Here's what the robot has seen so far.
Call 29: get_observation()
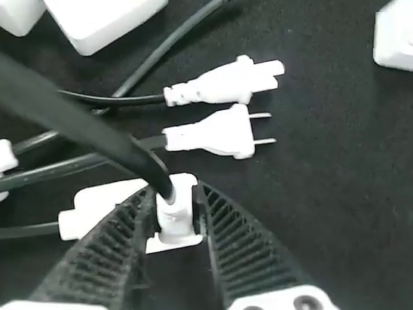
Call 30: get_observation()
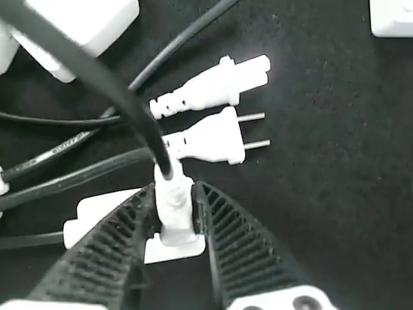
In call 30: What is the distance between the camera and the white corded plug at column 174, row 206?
121 millimeters
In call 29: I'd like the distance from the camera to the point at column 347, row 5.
171 millimeters
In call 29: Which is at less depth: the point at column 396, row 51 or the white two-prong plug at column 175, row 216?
the white two-prong plug at column 175, row 216
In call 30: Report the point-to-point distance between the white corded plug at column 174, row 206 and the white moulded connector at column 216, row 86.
50 millimeters
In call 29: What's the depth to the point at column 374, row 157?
169 millimeters
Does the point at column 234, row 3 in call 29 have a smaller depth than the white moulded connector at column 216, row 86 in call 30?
no
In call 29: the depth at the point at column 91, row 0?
131 millimeters
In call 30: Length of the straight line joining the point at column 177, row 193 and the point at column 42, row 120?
68 millimeters
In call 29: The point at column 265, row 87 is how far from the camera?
153 millimeters
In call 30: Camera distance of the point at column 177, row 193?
119 millimeters
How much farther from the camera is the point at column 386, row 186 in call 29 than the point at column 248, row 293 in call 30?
86 millimeters
